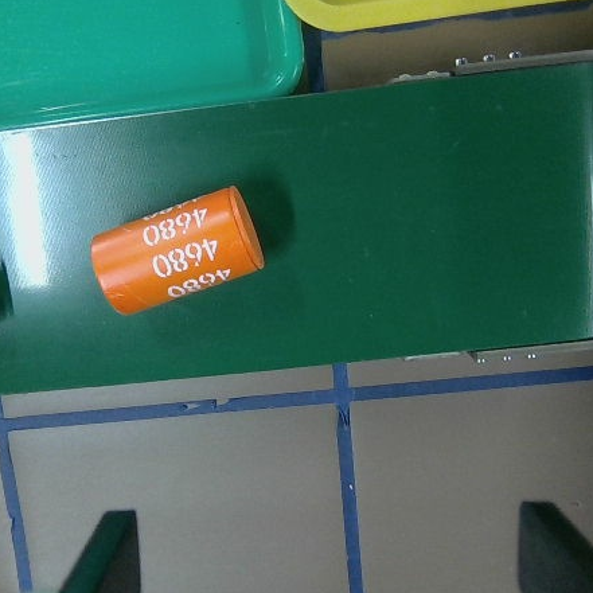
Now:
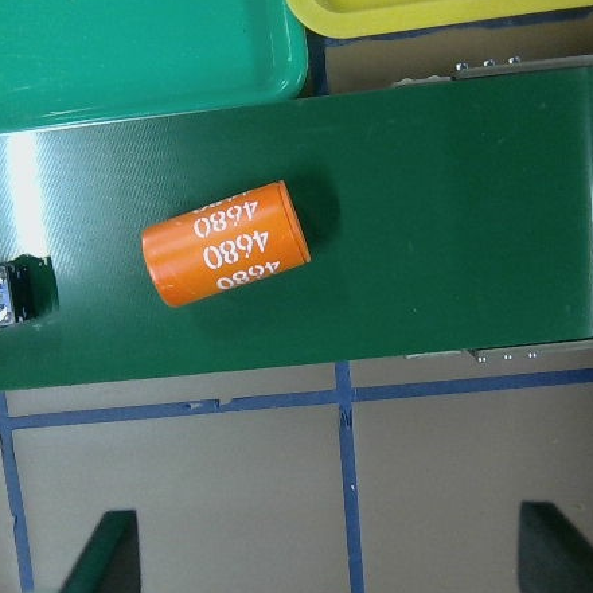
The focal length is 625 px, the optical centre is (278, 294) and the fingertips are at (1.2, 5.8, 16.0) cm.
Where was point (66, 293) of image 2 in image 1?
[22, 301]
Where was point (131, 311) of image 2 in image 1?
[87, 318]
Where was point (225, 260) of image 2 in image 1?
[174, 268]
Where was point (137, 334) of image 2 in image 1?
[93, 341]
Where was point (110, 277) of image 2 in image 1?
[68, 284]
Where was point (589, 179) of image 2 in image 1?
[589, 177]
